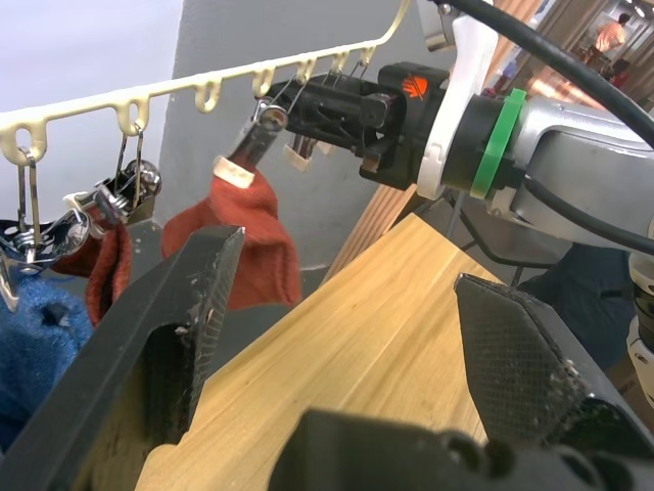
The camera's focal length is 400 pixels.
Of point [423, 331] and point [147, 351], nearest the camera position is point [147, 351].
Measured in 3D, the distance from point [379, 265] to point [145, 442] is 46.5 cm.
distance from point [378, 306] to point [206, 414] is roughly 22.1 cm
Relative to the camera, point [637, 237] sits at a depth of 16.5 cm.
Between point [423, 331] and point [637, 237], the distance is 30.6 cm.
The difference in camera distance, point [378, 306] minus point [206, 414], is 13.7 cm.
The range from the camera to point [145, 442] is 6.6 cm.
